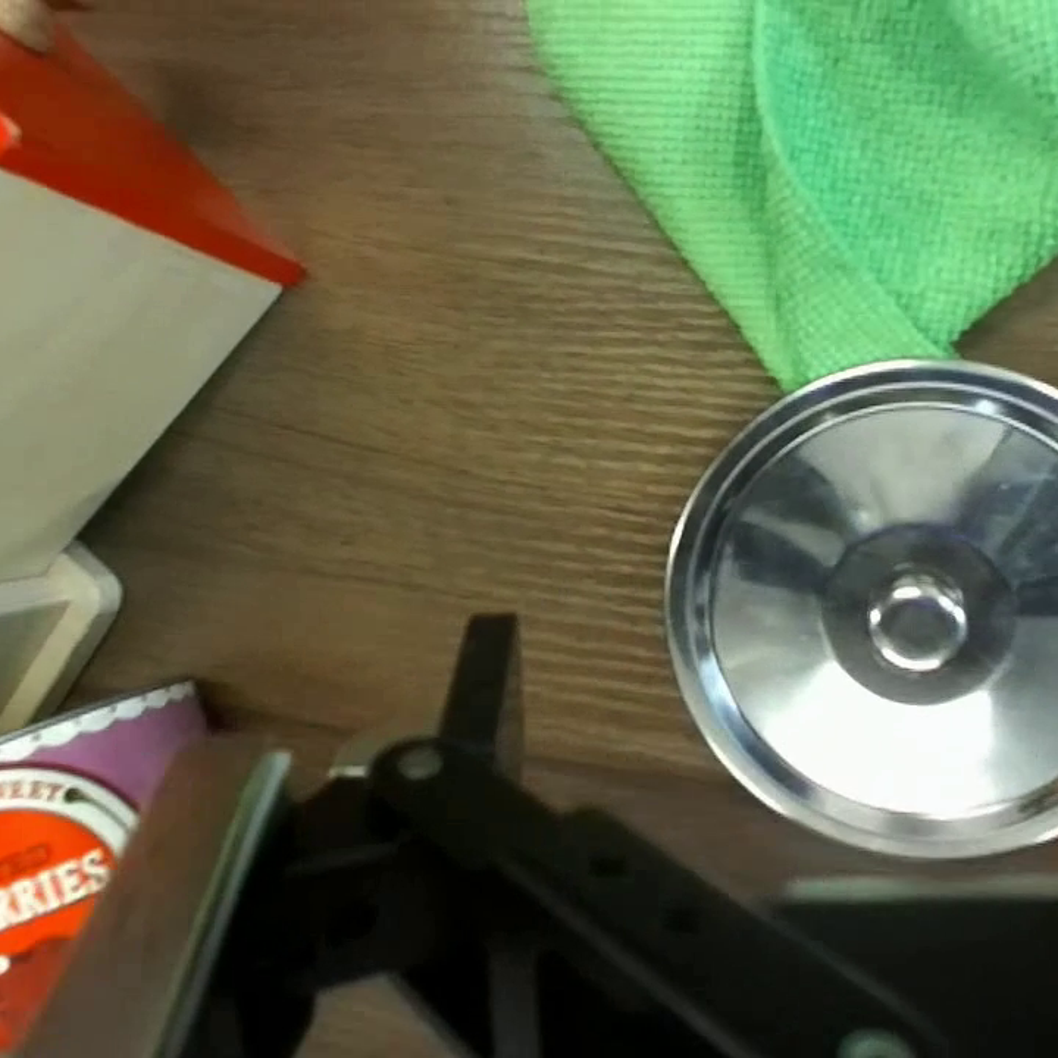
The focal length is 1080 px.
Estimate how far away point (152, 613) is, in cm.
27.0
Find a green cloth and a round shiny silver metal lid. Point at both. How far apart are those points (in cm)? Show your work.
Green cloth: pixel (873, 149), depth ~ 19.8 cm
Round shiny silver metal lid: pixel (932, 519), depth ~ 20.1 cm
Offset across the image ~ 6.9 cm
Depth offset = 20.1 - 19.8 = 0.3 cm
Straight-line distance = sqrt(offset across the image**2 + depth offset**2) = sqrt(6.9**2 + 0.3**2) = 6.9 cm
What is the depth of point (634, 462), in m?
0.229
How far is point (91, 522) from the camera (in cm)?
27.3
